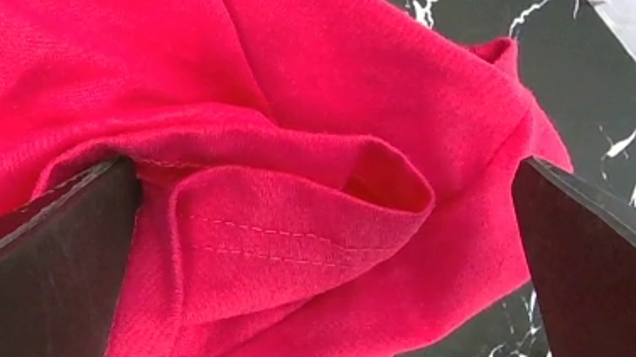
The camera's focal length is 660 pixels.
Operator: How far must I translate sideways so my jaws align with the red cloth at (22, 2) (meters)? Just the number. Positive means left.
Robot: +0.060
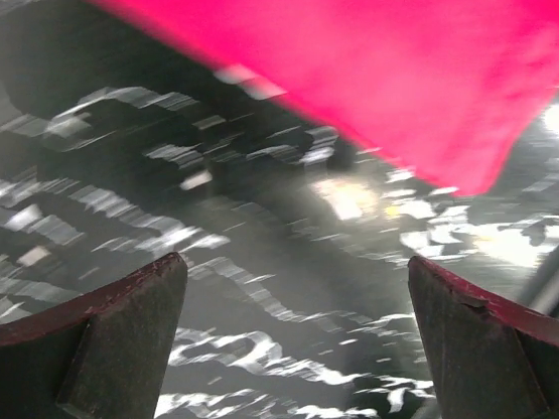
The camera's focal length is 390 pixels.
Operator: How far must I translate sideways so my jaws align with the red cloth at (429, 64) (meters)? Just the number. Positive means left.
Robot: -0.056
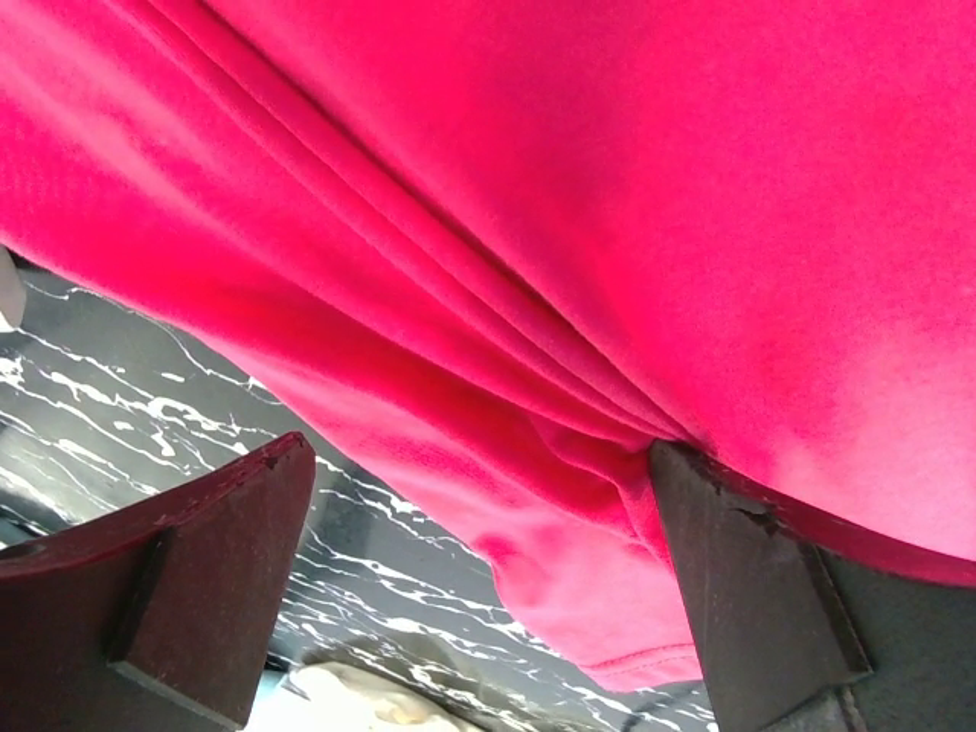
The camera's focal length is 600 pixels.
Operator: How far must I translate sideways so my jaws align with the red cloth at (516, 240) (meters)? Just the number. Use signs: + is left.
Robot: -0.007
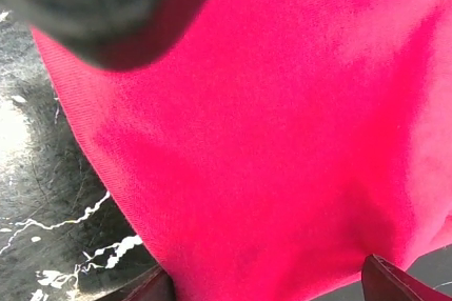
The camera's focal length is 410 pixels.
Operator: How far must I translate sideways so my jaws align with the red cloth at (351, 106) (meters)? Just the number. Use signs: + is left.
Robot: -0.027
